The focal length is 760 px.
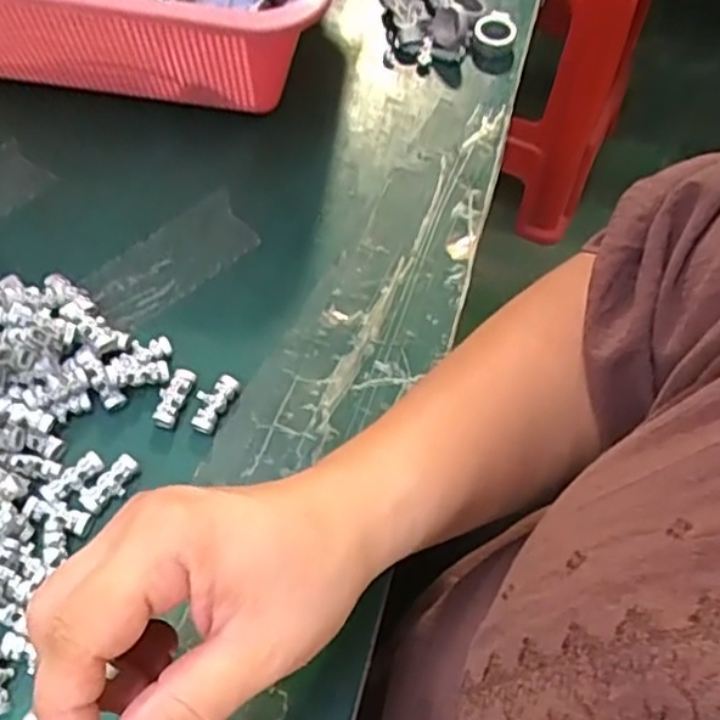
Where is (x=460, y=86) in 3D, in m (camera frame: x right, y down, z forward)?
(0.059, -0.161, 0.494)

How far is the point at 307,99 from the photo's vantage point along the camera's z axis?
0.474 m

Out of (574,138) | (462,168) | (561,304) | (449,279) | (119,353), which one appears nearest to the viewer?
(561,304)

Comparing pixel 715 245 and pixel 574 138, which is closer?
pixel 715 245

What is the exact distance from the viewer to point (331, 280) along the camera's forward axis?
0.411 m

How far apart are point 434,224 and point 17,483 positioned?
25.6 centimetres

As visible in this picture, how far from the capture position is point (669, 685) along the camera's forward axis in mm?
177

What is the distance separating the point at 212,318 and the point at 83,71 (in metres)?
0.167

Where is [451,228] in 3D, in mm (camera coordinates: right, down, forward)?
(49, -69, 435)

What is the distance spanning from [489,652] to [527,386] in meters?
0.105

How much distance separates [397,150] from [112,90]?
0.168 meters

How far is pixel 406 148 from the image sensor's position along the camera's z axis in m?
0.461

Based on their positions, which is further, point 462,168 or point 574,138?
point 574,138

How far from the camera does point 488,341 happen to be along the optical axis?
32.4 centimetres

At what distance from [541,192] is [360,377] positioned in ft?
3.527

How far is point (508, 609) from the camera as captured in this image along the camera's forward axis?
243 mm

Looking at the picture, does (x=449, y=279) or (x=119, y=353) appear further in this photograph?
(x=449, y=279)

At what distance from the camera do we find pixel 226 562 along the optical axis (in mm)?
207

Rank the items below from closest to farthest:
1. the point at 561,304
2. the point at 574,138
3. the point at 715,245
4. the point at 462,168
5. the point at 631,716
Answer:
the point at 631,716 → the point at 715,245 → the point at 561,304 → the point at 462,168 → the point at 574,138

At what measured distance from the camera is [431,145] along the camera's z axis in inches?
18.12

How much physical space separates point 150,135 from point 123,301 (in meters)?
0.116

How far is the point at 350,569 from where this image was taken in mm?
223

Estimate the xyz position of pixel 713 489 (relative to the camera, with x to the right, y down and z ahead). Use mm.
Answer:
(94, 36, 204)
